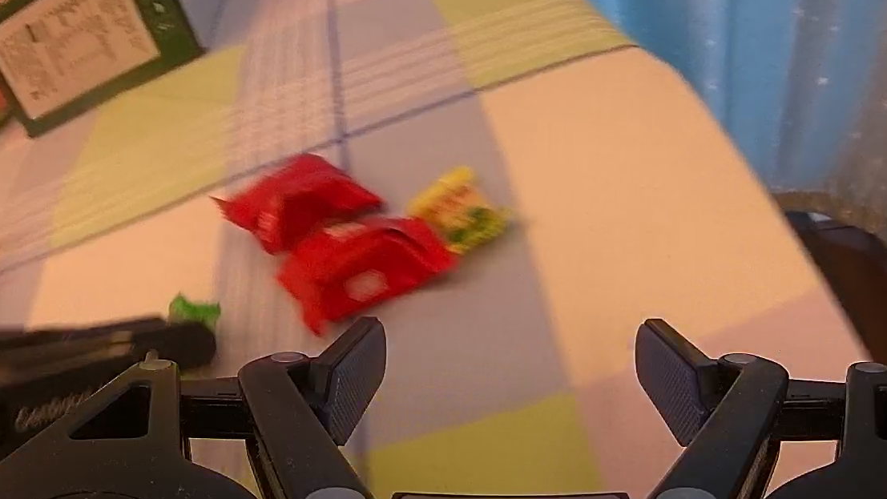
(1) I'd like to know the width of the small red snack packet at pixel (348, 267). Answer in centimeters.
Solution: 3.3
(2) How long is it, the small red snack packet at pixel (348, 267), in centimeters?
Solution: 6.2
